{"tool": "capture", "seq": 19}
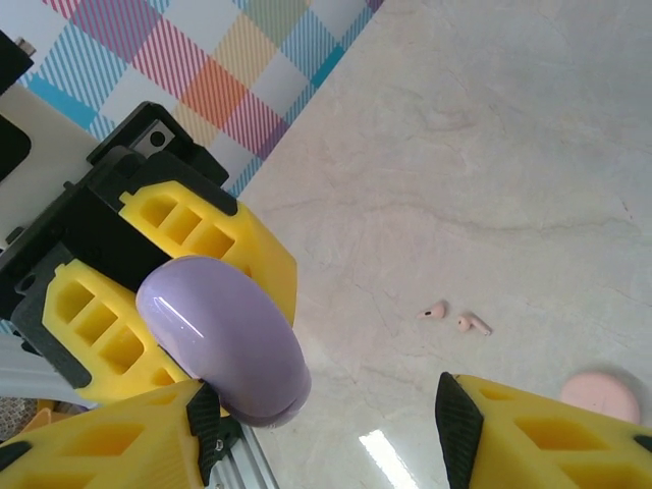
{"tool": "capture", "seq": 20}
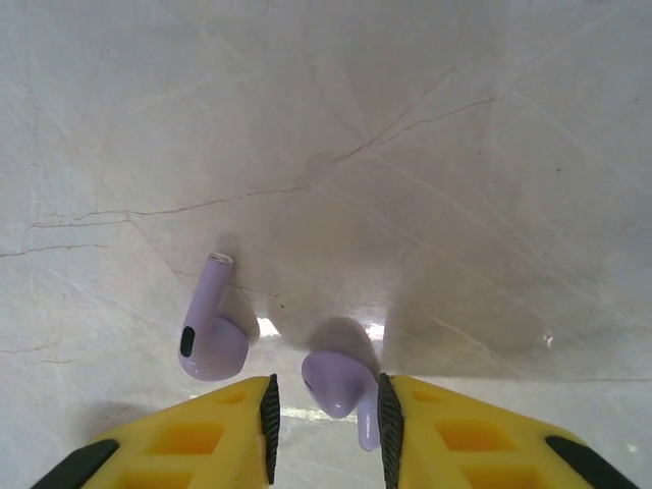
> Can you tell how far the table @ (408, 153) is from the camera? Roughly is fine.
Depth: 3 inches.
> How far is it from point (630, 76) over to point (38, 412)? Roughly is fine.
Close to 7 inches.
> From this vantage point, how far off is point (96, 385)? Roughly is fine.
The depth is 5 inches.
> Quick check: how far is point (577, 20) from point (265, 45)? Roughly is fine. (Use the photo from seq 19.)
They're about 18 inches apart.
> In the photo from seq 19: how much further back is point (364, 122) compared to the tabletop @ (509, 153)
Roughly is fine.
7 inches.
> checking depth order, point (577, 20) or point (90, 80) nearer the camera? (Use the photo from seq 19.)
Going with point (577, 20).
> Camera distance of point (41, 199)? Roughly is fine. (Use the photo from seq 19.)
Somewhere near 5 inches.
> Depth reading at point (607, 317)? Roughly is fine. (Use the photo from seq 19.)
Depth: 13 inches.
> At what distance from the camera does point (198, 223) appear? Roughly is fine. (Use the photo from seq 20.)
The camera is 4 inches from point (198, 223).
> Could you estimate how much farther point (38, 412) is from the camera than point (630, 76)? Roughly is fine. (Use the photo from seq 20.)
Depth difference is 3 inches.
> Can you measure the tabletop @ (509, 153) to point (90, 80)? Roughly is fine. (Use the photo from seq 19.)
It comes to 23 inches.
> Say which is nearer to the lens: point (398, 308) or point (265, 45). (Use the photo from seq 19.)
Point (398, 308) is closer.
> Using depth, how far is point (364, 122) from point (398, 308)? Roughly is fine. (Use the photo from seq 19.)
Roughly 12 inches.
